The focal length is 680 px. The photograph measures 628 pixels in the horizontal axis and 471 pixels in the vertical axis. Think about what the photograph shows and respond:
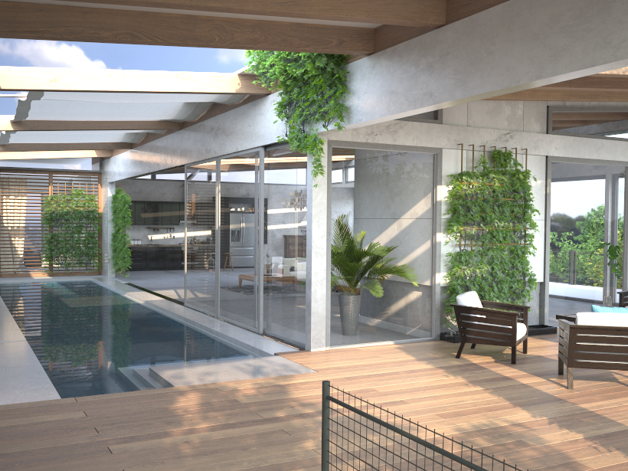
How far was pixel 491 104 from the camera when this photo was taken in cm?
981

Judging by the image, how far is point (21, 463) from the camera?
4.44 meters

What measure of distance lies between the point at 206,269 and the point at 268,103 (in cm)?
366

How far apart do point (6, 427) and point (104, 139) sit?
37.2 feet

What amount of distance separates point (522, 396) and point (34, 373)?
4974 millimetres

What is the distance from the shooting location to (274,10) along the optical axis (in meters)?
5.39

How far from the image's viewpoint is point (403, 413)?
5745 mm

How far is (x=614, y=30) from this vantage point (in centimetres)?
461

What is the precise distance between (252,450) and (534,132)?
7282 millimetres

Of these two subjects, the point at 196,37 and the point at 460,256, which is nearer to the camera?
the point at 196,37

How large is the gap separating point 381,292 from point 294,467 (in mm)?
4745

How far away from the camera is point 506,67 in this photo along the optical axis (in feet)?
18.0

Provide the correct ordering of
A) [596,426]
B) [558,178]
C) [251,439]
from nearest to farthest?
[251,439]
[596,426]
[558,178]

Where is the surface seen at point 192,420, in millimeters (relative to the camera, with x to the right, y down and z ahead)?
(-985, 1498, 5480)

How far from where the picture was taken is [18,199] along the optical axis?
1933cm

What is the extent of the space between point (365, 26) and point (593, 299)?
635 centimetres

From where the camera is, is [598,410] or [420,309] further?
[420,309]

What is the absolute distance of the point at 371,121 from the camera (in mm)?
7349

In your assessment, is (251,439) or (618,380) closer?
(251,439)

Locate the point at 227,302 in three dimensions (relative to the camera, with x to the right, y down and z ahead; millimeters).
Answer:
(-1407, 1101, 11052)

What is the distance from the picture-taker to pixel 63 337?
32.1ft

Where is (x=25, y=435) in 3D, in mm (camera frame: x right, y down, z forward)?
(-2156, 1495, 5024)

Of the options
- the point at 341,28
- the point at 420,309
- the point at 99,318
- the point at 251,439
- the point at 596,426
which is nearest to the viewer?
the point at 251,439
